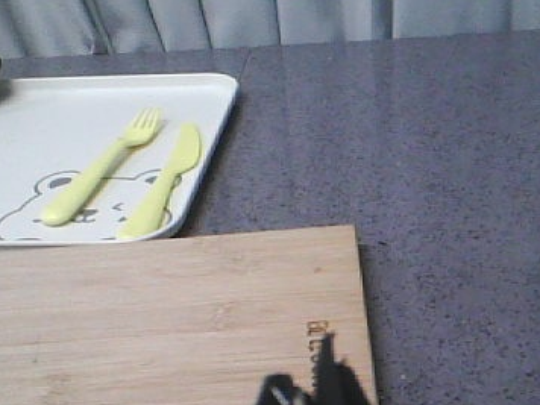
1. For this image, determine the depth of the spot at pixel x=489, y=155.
Roughly 51.8 cm.
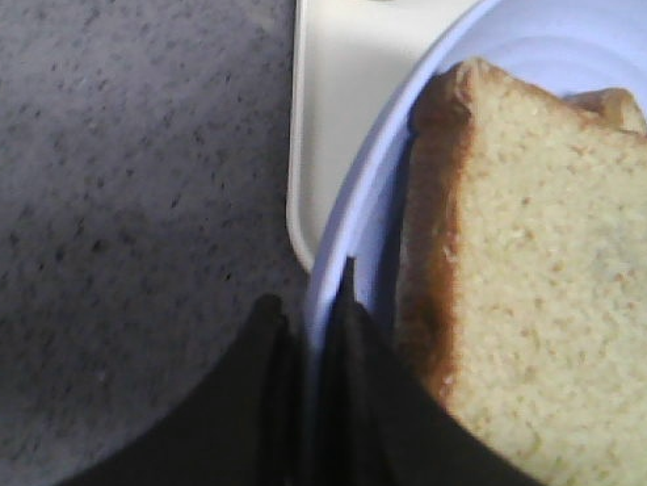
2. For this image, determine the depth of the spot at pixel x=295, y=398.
Roughly 10.8 cm.
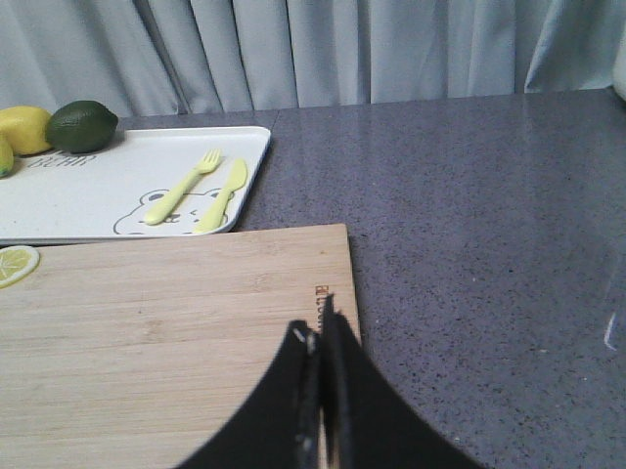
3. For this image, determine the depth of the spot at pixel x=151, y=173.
Roughly 58.2 cm.
